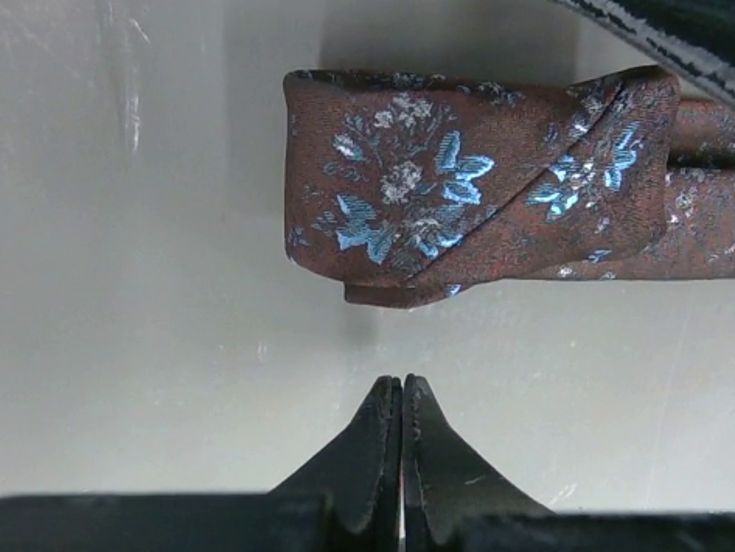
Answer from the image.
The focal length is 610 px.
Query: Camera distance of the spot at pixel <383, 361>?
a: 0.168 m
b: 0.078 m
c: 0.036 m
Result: a
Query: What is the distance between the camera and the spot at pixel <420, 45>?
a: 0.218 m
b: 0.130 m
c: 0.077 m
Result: b
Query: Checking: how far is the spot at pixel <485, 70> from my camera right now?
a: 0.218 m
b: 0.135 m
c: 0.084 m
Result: b
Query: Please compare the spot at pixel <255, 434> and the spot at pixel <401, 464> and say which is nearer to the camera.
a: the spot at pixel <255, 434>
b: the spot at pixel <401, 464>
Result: b
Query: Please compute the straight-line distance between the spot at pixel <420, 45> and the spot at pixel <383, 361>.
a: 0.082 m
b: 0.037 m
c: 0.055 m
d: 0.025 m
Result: a
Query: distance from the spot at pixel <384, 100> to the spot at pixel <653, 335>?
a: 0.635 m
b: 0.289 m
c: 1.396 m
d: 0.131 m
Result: d
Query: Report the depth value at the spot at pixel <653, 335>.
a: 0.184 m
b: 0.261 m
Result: a
